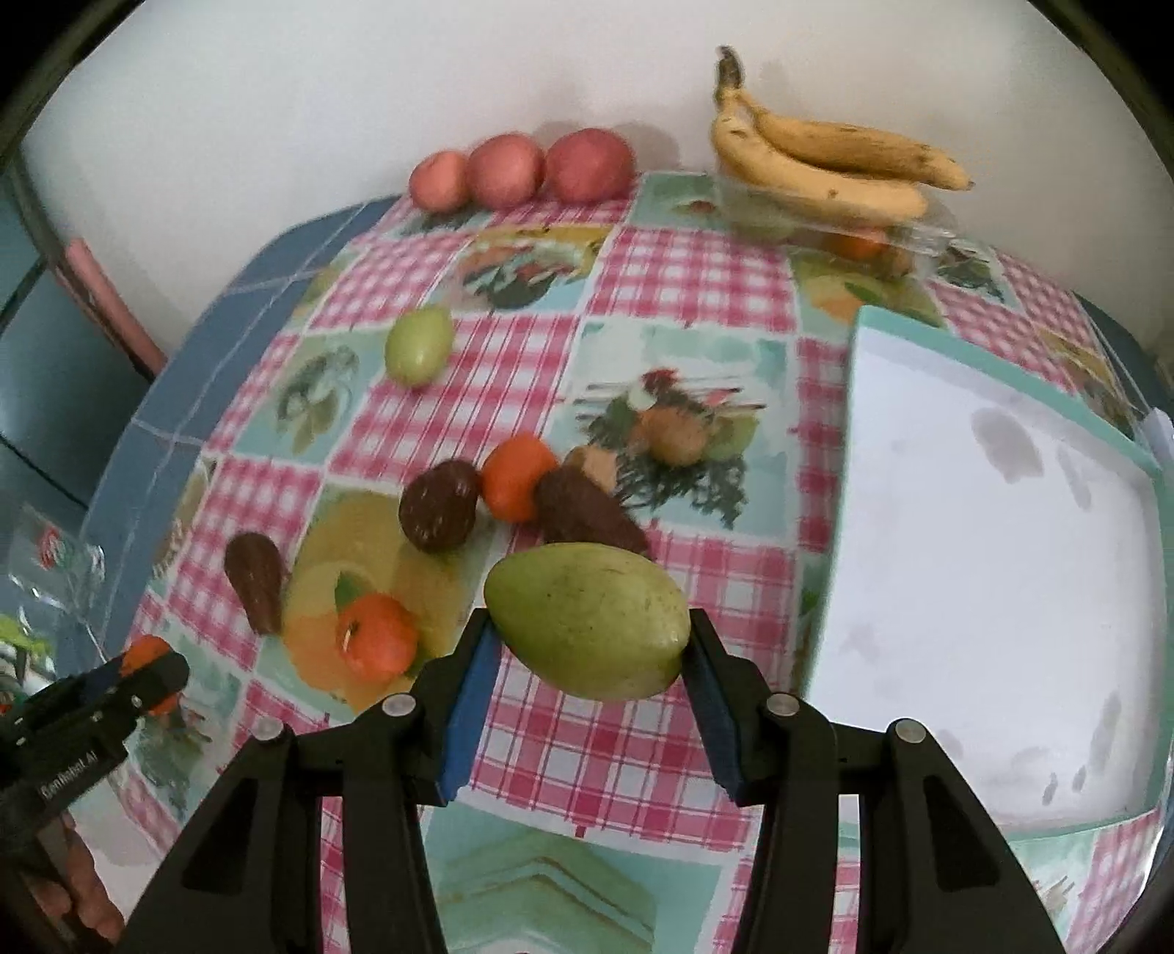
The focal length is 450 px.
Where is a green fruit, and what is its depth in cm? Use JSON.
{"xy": [596, 621], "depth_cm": 8.5}
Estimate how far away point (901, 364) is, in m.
0.19
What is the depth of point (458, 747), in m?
0.07
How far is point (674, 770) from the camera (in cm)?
14.0
